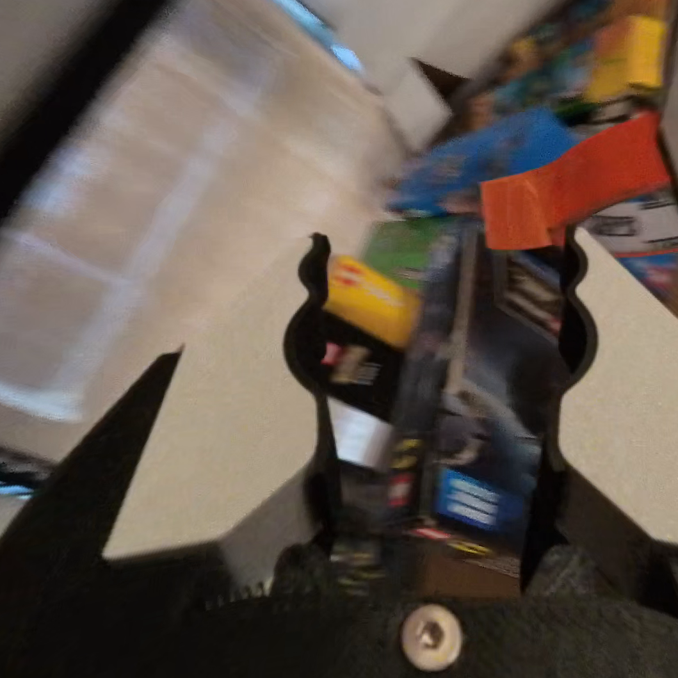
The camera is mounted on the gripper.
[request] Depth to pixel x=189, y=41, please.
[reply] Approx. 734 mm.
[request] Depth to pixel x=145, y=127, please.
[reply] Approx. 728 mm.
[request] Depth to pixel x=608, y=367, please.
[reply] Approx. 80 mm.
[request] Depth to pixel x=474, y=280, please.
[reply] Approx. 291 mm.
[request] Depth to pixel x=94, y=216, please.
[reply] Approx. 715 mm.
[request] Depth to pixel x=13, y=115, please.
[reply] Approx. 650 mm.
